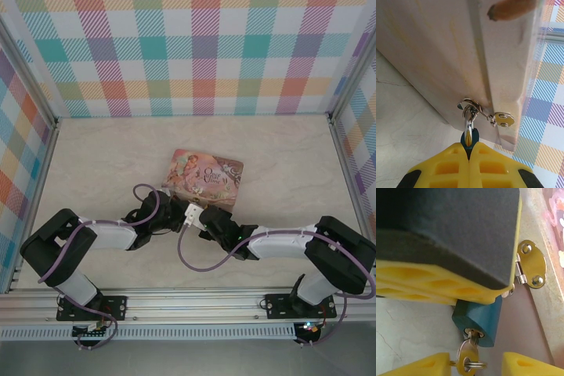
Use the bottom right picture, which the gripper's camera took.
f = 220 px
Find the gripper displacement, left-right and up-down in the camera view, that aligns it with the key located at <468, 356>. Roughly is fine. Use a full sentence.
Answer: Pointing the fingers straight at the key located at <468, 356> calls for a shift of 3 mm to the left and 7 mm up.
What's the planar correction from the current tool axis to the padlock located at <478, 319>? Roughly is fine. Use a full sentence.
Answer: To face the padlock located at <478, 319> head-on, the hand should translate 1 mm to the right and 25 mm up.
